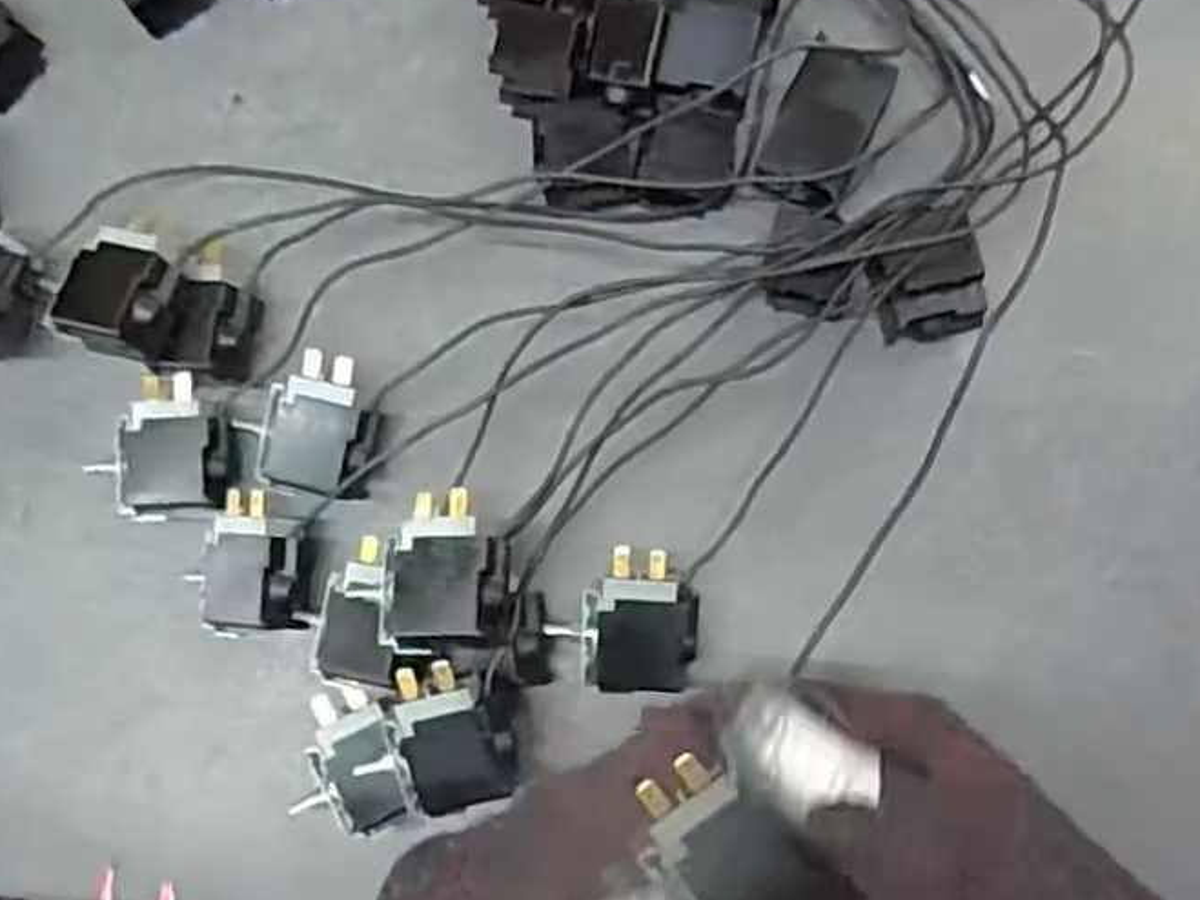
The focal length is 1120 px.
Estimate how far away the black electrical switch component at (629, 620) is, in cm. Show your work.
Endpoints: (628, 546), (628, 695)
Real size ≈ 6.0 cm
Apparent size = 695 - 546 = 149 px
Depth = focal length * real size / apparent size = 1120 * 6.0 / 149 = 45.1 cm
